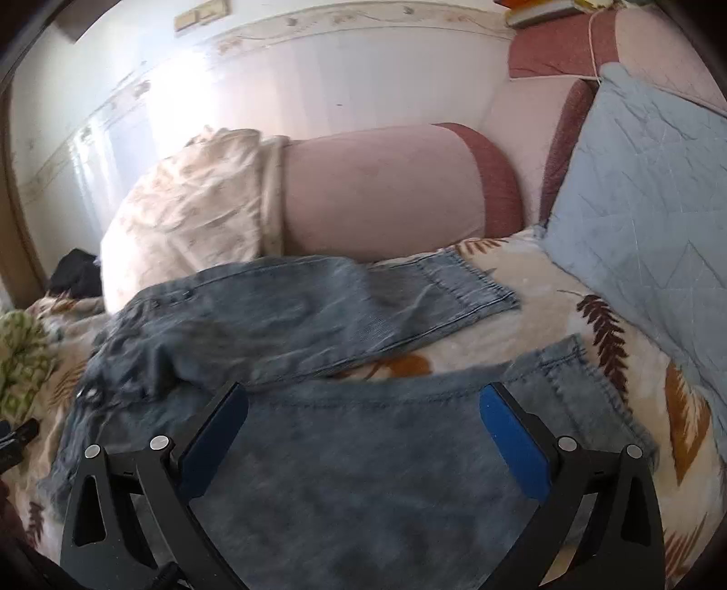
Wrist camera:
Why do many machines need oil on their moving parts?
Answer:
Oil reduces friction, so the parts wear more slowly and stay cooler.
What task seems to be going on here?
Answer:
Folding or laying out clothing
farther from camera: the pants @ (364, 454) or point (375, 220)?
Answer:
point (375, 220)
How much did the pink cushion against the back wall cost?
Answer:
I can't tell its price from the photo.
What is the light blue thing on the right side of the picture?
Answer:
It is a quilted piece of fabric, like a quilt or a padded cover.
